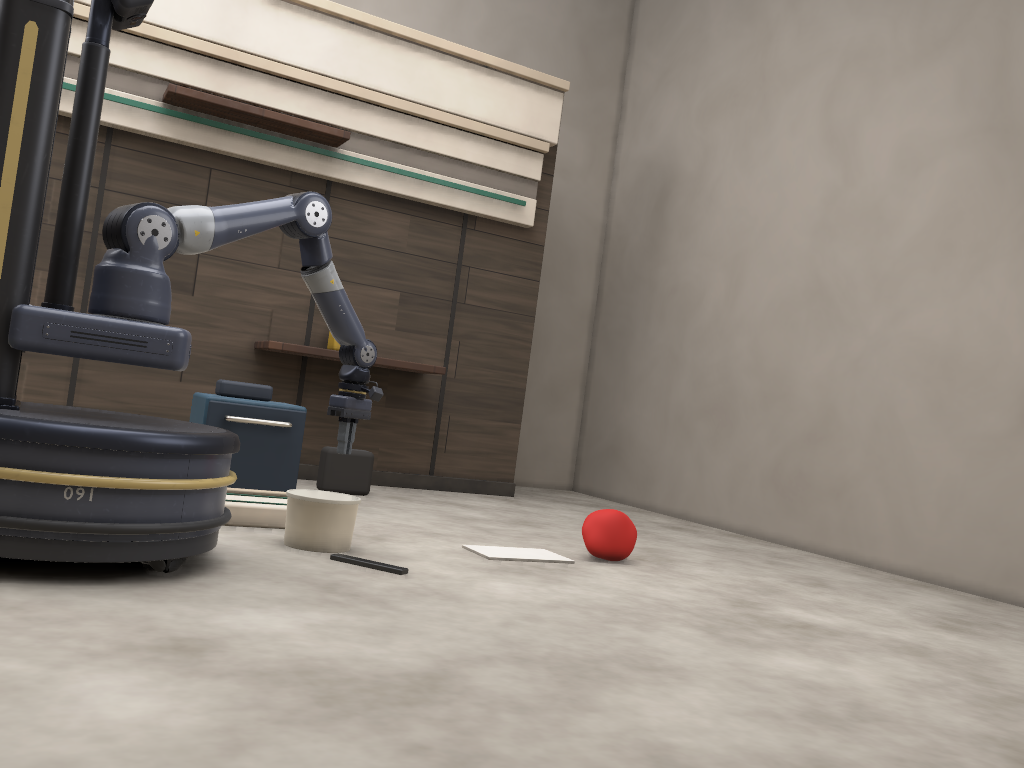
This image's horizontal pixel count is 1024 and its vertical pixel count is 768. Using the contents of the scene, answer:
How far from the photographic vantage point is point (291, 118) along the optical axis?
331.0 centimetres

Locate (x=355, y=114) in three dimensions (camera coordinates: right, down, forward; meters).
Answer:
(-0.612, -1.054, 3.565)

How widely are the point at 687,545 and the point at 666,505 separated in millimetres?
1046

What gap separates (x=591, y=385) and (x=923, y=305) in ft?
6.533

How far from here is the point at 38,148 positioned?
62.49 inches

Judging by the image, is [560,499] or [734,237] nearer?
[734,237]

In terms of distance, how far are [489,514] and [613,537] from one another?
852 mm

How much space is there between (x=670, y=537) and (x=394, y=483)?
1.170 metres

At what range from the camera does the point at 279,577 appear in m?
1.711

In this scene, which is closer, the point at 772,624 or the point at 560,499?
the point at 772,624

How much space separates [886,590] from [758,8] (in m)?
2.631

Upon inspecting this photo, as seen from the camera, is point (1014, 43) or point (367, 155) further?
point (367, 155)

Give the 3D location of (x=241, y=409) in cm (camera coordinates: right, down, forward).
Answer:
(-79.4, 7.5, 267.5)

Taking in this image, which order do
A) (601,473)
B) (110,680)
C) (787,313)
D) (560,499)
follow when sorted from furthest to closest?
(601,473)
(560,499)
(787,313)
(110,680)

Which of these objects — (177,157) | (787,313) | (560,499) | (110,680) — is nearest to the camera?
(110,680)

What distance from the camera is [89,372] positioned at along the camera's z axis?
3216 mm

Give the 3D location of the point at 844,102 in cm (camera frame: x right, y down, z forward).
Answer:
(127.0, -107.5, 348.1)

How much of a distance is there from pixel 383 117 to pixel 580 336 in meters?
1.675

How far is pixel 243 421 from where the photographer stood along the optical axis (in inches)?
103.94

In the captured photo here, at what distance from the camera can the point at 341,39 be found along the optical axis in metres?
3.509

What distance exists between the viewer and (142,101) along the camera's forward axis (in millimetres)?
3213

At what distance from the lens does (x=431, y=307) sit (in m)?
3.817

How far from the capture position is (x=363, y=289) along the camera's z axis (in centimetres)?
367.6
